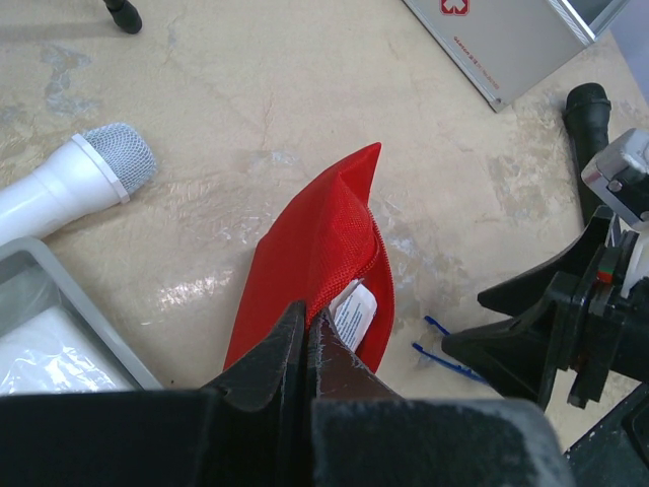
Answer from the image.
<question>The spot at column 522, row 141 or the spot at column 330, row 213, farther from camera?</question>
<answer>Between the spot at column 522, row 141 and the spot at column 330, row 213, the object deeper in the scene is the spot at column 522, row 141.</answer>
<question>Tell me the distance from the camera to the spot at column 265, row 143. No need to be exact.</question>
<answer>The z-distance from the camera to the spot at column 265, row 143 is 33 cm.</answer>
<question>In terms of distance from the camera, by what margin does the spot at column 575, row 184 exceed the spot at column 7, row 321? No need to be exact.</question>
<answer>The spot at column 575, row 184 sits deeper in the scene than the spot at column 7, row 321, by 26 cm.</answer>
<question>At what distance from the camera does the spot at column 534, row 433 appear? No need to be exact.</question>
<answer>The z-distance from the camera to the spot at column 534, row 433 is 3 cm.</answer>
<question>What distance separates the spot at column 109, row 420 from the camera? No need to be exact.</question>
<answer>Looking through the camera, the spot at column 109, row 420 is about 3 cm away.</answer>
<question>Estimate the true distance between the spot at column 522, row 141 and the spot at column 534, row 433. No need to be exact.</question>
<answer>distance from the spot at column 522, row 141 to the spot at column 534, row 433 is roughly 50 cm</answer>
